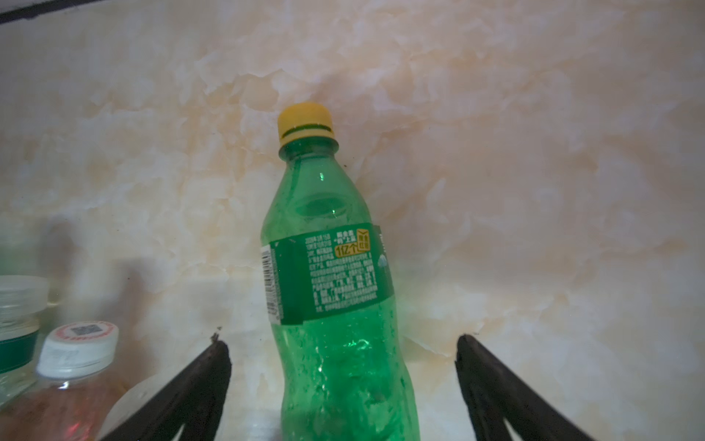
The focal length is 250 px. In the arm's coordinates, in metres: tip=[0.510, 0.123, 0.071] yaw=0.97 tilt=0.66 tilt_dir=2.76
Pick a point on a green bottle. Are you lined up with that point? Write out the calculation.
Green bottle: at (331, 307)
Going straight down, the gripper lands at: (339, 349)
Error right in the image ≈ -0.002 m
Error up in the image ≈ 0.016 m
Image right, in the arm's axes = (cos(yaw), sin(yaw)) = (cos(0.97), sin(0.97)) = (0.565, 0.825)
Image up, in the arm's axes = (-sin(yaw), cos(yaw)) = (-0.825, 0.565)
Move = error right × image right + error up × image up = -0.002 × (0.565, 0.825) + 0.016 × (-0.825, 0.565) = (-0.014, 0.007) m
New position = tip + move = (0.510, 0.123) + (-0.014, 0.007) = (0.496, 0.130) m
Length of the move = √((-0.014)² + 0.007²) = 0.016 m
Lined up (within 0.02 m)? 0.016 < 0.02, so yes
